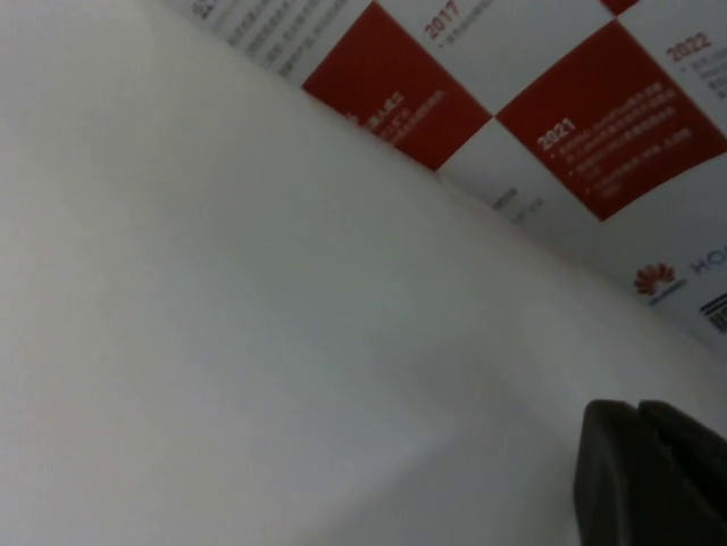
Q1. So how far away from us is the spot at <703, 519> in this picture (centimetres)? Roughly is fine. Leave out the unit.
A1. 8

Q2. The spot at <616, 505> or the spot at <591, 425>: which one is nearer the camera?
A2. spot at <616, 505>

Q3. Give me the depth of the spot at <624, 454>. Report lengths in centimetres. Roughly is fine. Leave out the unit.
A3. 9

